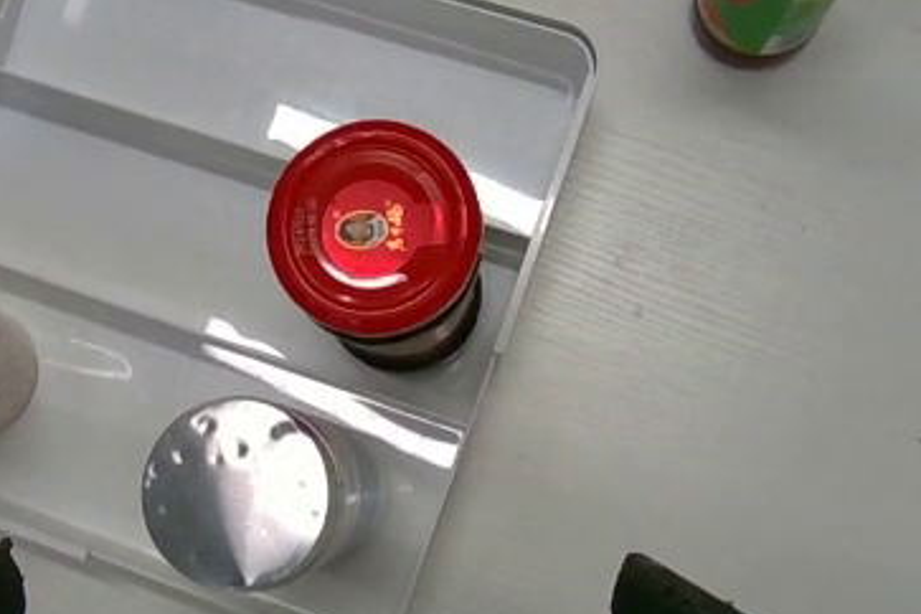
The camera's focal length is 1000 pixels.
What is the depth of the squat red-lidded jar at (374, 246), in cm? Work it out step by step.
Real span ≈ 6.4 cm
Edge pixels: (270, 246), (480, 246)
Apparent span = 480 − 270 = 210 px
Distance from the camera = focal length × real span / apparent span = 1000 × 6.4 / 210 = 30.5 cm
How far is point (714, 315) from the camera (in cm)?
42.2
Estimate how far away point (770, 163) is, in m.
0.42
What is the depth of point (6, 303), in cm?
46.1
